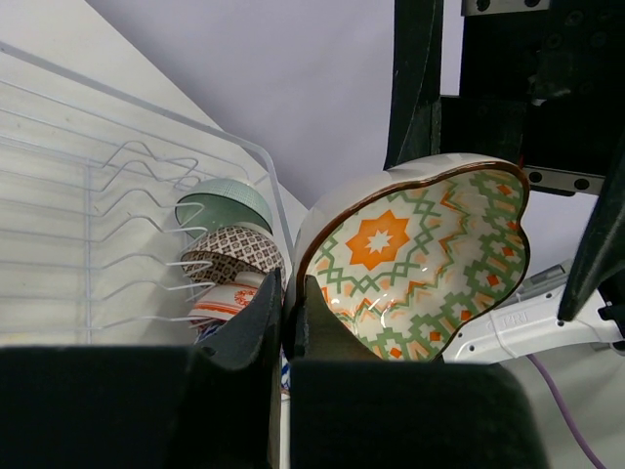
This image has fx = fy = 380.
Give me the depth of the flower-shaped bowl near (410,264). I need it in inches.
6.6
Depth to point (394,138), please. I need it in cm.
17.2
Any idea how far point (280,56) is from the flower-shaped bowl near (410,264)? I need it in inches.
20.5
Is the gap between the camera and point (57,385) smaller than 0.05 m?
Yes.
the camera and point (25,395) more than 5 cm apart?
No.
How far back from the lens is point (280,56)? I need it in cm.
59.1
